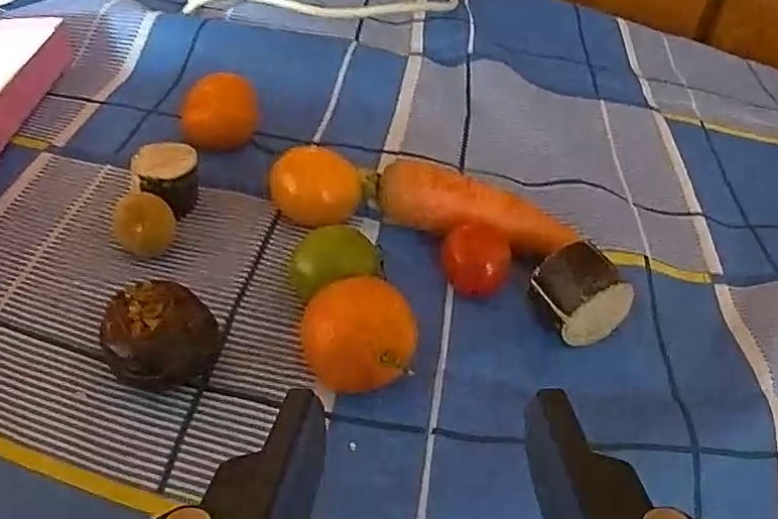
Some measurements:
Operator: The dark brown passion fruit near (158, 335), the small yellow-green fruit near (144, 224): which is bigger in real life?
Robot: the dark brown passion fruit
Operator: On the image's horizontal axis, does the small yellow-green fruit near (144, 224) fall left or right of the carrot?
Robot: left
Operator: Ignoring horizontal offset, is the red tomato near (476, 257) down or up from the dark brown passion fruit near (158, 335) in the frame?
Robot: up
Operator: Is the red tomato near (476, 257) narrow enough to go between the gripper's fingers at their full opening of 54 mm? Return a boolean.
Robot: true
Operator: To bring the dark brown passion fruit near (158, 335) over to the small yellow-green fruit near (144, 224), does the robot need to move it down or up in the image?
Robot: up
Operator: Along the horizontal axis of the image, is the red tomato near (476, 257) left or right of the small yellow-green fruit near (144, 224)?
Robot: right
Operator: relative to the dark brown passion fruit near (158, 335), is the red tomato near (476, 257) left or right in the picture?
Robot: right
